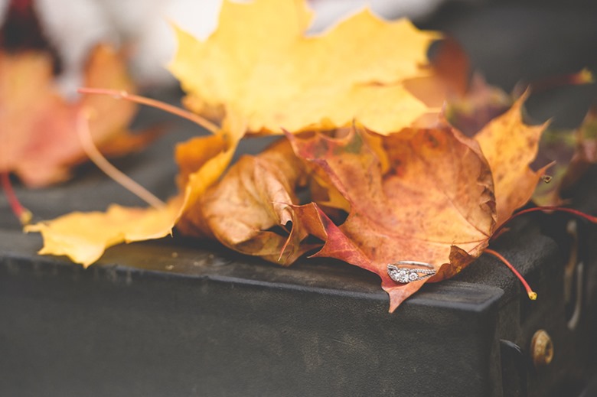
Please estimate how far the reddish leaf stalk at pixel 153,104 lies from the yellow leaf on leather at pixel 102,229. [millimeters] Digits only.
Answer:
65
Q: distance between the silver ring setting at pixel 409,271 and the spot at pixel 468,169? [millimeters] Digits only.
Answer:
49
Please report the distance between the lens and the yellow leaf on leather at pixel 102,229. [millimeters] Digits only.
Answer:
436
Estimate how far from the lens the metal rivet at pixel 541,348 is. [millimeters] Digits only.
Answer:
382
How far away from the viewer does the reddish leaf stalk at pixel 153,104 sit? [millimeters] Digits only.
Answer:
414
the depth at the spot at pixel 279,292? [millimeters] Digits only.
Answer:
373
